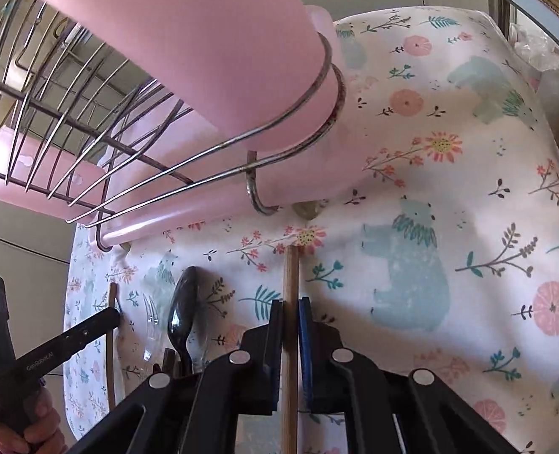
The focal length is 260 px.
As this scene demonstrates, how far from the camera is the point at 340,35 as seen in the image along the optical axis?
162mm

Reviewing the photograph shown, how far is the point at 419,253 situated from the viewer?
4.13 inches

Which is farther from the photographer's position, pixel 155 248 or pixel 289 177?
pixel 155 248

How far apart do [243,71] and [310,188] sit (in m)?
0.058

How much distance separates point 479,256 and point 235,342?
0.132 meters

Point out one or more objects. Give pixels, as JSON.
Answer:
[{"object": "clear plastic utensil", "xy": [151, 313]}]

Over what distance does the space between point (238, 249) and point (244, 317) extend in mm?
40

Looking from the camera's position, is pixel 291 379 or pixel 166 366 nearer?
pixel 291 379

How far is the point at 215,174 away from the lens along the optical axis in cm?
12.6

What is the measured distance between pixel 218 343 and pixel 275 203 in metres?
0.087

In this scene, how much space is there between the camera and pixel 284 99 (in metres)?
0.081

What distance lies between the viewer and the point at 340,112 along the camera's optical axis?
0.098m

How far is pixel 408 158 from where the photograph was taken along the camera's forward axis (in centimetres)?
11.4

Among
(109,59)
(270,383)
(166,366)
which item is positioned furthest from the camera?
(109,59)

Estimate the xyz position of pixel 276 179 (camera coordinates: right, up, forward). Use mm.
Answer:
(-1, 21, 113)

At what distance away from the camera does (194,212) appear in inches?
5.48

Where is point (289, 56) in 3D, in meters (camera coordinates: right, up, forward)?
(0.003, 0.053, 0.068)

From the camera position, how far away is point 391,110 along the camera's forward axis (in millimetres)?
131
